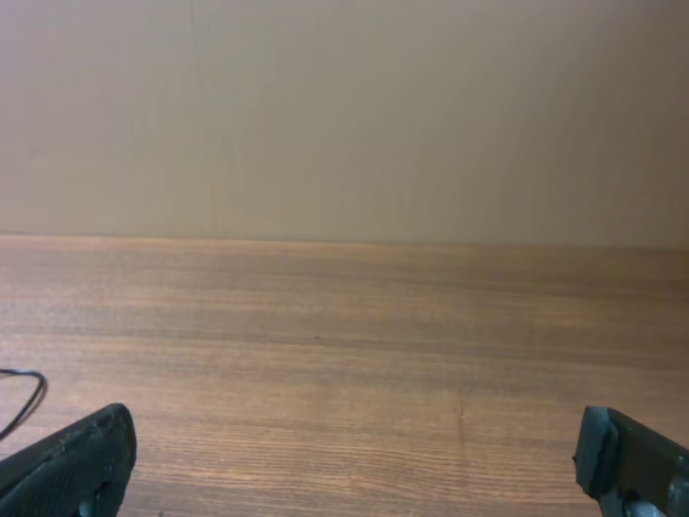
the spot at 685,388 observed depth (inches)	14.3
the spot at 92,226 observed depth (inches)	26.2
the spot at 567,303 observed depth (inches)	19.1
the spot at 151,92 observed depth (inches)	22.6
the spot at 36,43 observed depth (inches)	22.1
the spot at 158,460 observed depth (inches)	12.4
